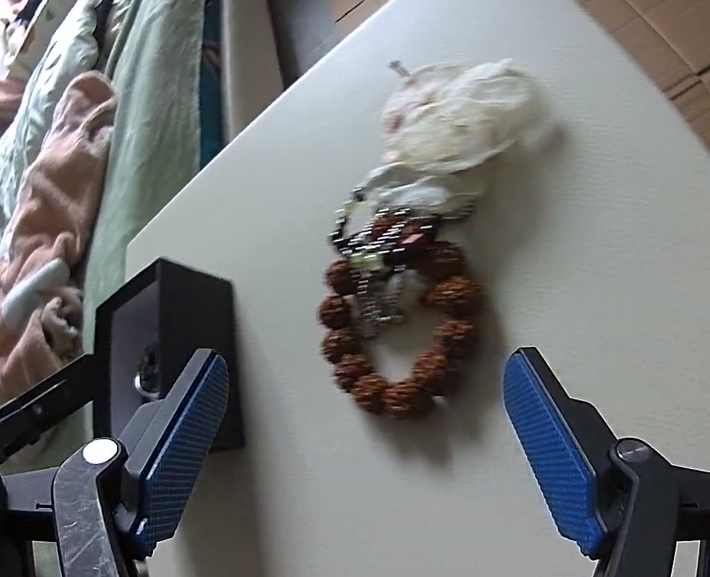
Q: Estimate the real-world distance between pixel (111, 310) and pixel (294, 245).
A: 162 mm
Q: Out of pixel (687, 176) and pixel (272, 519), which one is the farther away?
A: pixel (272, 519)
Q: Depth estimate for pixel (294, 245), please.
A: 285 mm
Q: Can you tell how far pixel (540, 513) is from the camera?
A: 158 mm
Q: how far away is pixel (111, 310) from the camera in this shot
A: 328 mm
